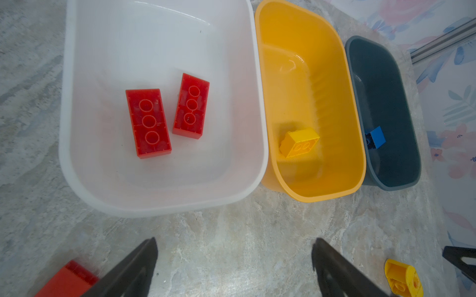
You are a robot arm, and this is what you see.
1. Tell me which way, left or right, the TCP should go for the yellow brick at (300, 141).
For the yellow brick at (300, 141), it's right.
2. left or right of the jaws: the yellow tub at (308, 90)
It's right for the yellow tub at (308, 90).
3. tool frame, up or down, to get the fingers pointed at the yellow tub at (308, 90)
In the gripper's own frame, the vertical direction toward the yellow tub at (308, 90) is up.
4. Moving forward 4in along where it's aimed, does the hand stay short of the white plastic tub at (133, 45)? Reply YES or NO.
YES
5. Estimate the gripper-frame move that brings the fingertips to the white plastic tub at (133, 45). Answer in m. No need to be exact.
It's 0.12m to the left, 0.10m up and 0.17m forward in the gripper's frame.
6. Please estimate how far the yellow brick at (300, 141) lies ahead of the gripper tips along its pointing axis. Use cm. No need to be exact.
Around 15cm forward.
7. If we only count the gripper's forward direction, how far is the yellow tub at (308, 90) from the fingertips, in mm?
255mm or so.
